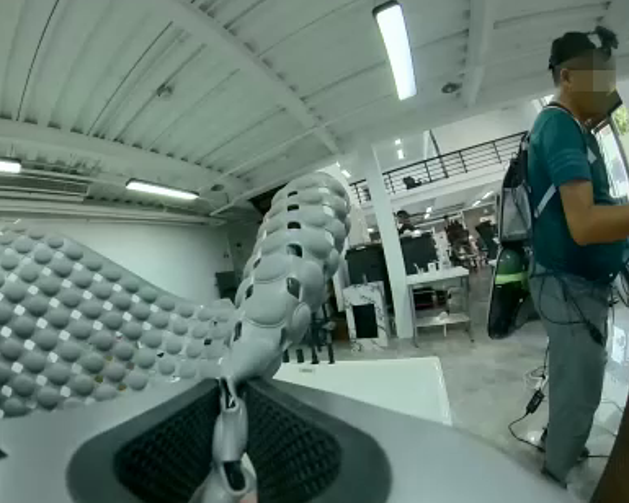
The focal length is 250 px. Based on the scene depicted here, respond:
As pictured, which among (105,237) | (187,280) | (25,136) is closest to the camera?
(25,136)

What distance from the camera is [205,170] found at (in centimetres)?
325.4

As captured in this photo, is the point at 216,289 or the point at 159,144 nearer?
the point at 159,144

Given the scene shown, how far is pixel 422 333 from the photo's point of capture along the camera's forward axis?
3.387 m

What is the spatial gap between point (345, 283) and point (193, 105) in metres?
3.352

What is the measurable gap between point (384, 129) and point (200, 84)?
2.598 meters

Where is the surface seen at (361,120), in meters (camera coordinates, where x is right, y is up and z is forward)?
(0.707, 1.749, 3.242)

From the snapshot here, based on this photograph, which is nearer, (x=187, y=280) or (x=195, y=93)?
(x=195, y=93)

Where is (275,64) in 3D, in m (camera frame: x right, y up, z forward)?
(-0.238, 1.628, 1.863)

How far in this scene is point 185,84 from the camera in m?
1.694

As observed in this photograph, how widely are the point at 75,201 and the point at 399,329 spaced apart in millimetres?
4780

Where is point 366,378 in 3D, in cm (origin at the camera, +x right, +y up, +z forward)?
(30.1, -65.4, 125.7)

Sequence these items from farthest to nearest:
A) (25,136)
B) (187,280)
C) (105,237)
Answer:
(187,280) > (105,237) > (25,136)

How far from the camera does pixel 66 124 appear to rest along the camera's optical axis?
1371 millimetres

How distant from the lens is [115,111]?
1.578 meters

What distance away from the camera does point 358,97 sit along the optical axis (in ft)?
8.837

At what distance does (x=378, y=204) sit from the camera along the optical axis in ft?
11.606

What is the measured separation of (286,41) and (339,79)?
793mm

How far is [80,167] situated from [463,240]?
7.802 metres

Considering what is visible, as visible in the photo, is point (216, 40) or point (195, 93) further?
point (195, 93)

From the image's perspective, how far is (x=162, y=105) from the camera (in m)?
1.801

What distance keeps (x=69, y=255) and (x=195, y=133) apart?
9.169 feet

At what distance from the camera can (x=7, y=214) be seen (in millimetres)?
1541
